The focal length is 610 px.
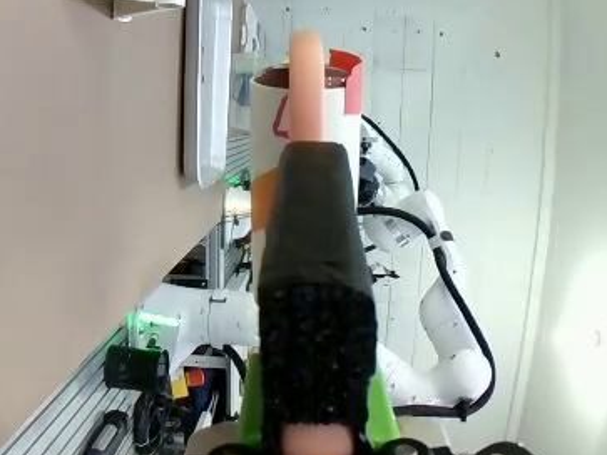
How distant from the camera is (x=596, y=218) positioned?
3.134 metres

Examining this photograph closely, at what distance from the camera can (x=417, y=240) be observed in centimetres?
138.9

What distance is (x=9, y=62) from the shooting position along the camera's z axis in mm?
371

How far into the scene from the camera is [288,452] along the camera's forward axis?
10.6 cm

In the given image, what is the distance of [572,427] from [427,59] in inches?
97.77

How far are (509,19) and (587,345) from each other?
2.168 metres

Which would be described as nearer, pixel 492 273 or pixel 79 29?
pixel 79 29

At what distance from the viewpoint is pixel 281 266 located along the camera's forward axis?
0.346ft

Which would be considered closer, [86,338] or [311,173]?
[311,173]

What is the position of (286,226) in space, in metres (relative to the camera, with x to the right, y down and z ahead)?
(-0.003, 0.000, 0.117)

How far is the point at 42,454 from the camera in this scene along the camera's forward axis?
29.21 inches

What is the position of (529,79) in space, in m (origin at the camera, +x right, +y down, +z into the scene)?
(1.531, -0.974, 3.823)

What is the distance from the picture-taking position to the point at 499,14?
12.413ft

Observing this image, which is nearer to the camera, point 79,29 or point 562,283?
point 79,29

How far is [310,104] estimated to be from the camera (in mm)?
178

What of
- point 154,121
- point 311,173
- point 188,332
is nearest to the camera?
point 311,173

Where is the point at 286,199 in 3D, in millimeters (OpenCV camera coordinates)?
(-3, -6, 128)

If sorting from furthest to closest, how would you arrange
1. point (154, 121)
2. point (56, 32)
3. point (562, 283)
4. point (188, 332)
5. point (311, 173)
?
point (562, 283) → point (188, 332) → point (154, 121) → point (56, 32) → point (311, 173)

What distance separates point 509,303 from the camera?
3999 millimetres

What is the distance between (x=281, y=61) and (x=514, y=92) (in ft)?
5.190

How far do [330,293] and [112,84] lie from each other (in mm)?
551

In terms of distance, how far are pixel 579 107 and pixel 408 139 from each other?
114.1 centimetres

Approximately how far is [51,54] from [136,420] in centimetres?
88.6
